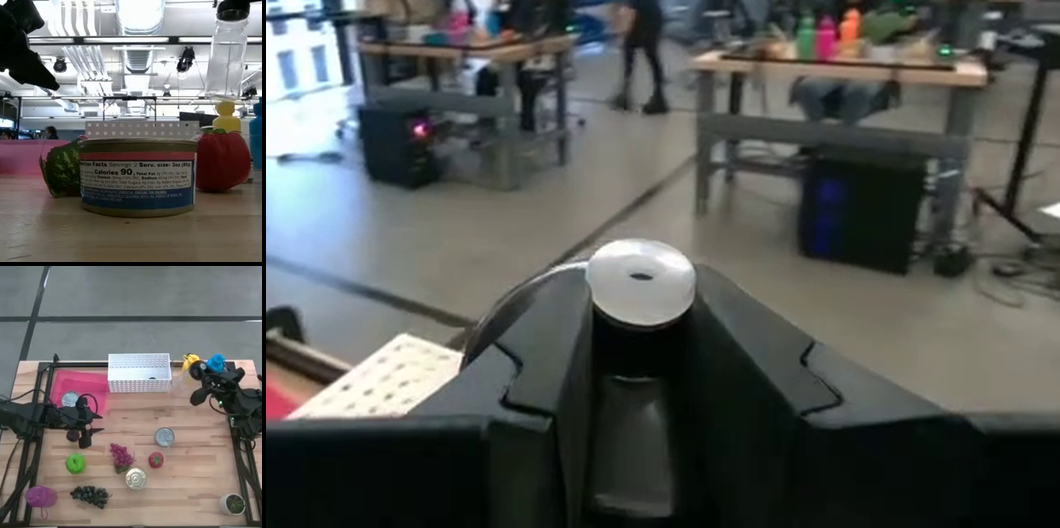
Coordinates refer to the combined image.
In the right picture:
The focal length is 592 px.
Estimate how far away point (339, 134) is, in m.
4.64
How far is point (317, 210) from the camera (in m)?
3.40
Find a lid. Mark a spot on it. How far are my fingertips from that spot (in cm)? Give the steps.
Where the fingertips would meet: at (649, 300), depth ~ 10.9 cm
Lid: at (639, 284), depth ~ 9.7 cm
Forward = object depth - fingertip depth = 9.7 - 10.9 = -1.2 cm
Right of the fingertips ~ -0.3 cm
Down from the fingertips ~ -0.5 cm
Distance = sqrt(forward**2 + right**2 + down**2) = sqrt((-1.2)**2 + (-0.3)**2 + (-0.5)**2) = 1.3 cm
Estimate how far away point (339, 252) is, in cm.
293.1
